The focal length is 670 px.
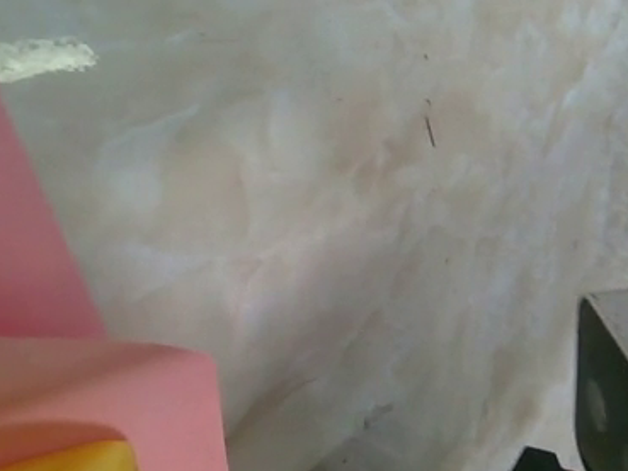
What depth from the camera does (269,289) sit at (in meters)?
0.143

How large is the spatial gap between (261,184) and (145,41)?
0.120 feet

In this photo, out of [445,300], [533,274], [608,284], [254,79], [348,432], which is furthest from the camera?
[608,284]

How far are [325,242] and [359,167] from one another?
2.0 centimetres

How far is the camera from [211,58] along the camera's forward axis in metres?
0.121

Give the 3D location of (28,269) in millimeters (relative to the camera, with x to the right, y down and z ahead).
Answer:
(-41, 5, 102)

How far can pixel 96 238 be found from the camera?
0.360 ft

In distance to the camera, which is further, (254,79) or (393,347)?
(393,347)

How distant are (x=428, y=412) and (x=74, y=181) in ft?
0.457

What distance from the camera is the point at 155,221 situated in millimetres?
118

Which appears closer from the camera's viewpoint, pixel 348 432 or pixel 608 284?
pixel 348 432

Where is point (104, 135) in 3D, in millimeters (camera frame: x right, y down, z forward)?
(-32, -16, 108)

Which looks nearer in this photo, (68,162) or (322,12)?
(68,162)

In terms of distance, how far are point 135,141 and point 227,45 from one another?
0.026m

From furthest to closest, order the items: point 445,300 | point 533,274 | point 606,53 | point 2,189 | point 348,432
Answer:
point 606,53, point 533,274, point 445,300, point 348,432, point 2,189

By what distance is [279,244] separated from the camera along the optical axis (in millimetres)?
142

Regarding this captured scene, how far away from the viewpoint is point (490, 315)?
0.231 m

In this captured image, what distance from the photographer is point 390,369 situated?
185 millimetres

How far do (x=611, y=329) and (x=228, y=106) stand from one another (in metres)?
0.077

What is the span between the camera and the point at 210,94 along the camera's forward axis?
0.122 metres

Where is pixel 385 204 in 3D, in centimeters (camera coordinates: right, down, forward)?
(1.8, -0.8, 16.9)

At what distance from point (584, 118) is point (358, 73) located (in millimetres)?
157

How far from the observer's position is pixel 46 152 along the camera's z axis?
0.101m
